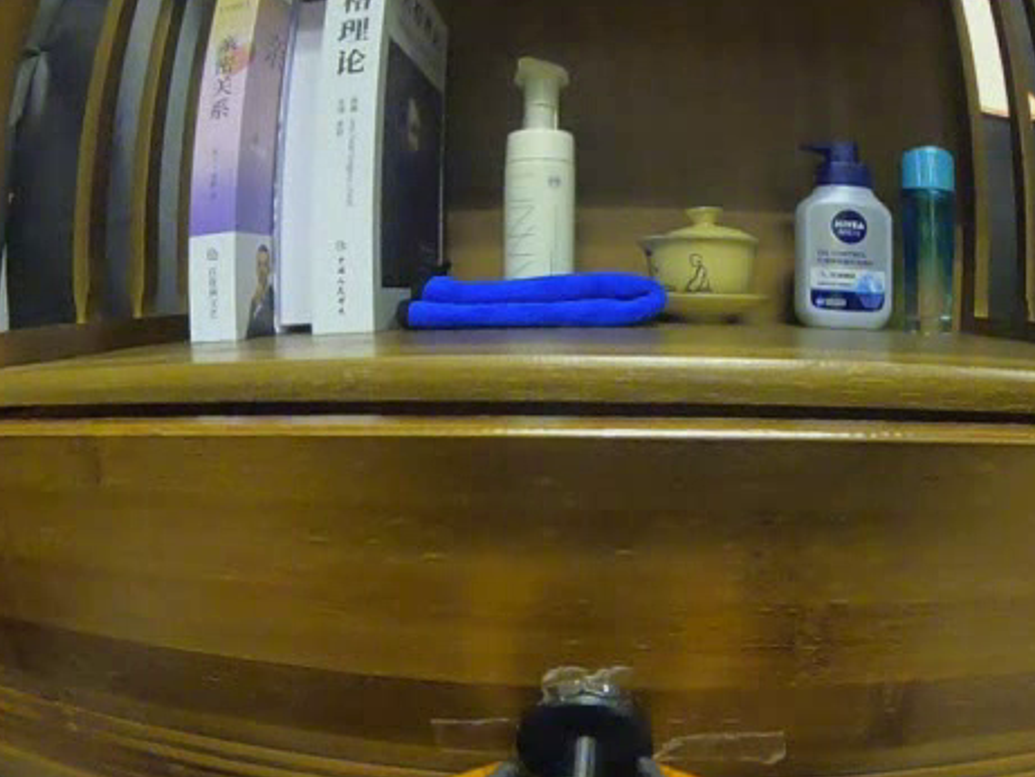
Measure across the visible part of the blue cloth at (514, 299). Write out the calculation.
True size ≈ 13.1 cm
Edge pixels: (414, 299), (663, 299)
Size in the image = 663 - 414 = 249 px
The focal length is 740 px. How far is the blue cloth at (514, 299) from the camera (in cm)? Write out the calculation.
Depth = focal length × true size / size in the image = 740 × 13.1 / 249 = 38.9 cm
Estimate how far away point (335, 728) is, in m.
0.165
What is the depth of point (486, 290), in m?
0.368
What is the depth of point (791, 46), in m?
0.463
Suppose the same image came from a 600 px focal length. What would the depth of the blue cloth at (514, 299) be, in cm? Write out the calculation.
Depth = focal length × true size / size in the image = 600 × 13.1 / 249 = 31.6 cm
